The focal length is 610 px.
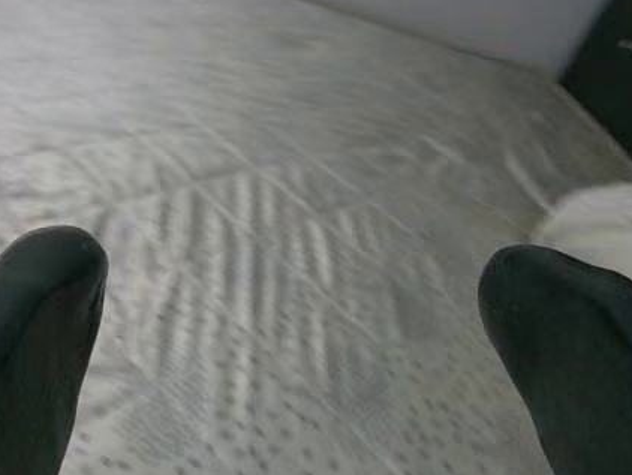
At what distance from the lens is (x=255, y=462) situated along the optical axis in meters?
0.422

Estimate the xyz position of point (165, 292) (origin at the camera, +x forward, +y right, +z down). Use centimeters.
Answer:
(51.4, -13.1, 4.8)

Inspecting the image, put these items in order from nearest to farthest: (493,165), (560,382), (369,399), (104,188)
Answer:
1. (560,382)
2. (369,399)
3. (104,188)
4. (493,165)

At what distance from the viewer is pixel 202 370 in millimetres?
464

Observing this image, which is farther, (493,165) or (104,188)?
(493,165)

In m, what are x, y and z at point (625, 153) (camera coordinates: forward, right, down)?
(1.296, 0.633, -0.174)

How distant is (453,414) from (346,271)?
177 mm

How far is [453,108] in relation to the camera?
115.7 cm

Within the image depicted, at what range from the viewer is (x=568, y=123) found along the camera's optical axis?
4.357 ft

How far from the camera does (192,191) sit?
0.643 m

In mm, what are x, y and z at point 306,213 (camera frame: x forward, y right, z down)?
(691, -12, -28)

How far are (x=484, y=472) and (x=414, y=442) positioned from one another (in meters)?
0.060

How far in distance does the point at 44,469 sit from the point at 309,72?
101.3 cm

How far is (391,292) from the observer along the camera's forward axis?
0.635m

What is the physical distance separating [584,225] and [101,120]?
59.4cm

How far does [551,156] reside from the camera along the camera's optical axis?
1147 mm

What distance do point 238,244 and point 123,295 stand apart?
14.3 centimetres

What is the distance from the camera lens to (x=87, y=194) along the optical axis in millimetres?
576

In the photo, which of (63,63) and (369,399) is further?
(63,63)

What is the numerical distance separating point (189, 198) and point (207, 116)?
19.7cm

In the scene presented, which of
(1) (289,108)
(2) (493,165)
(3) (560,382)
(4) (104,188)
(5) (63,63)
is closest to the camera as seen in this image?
(3) (560,382)

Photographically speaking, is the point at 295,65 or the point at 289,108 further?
the point at 295,65

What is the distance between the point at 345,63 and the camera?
1.142 m
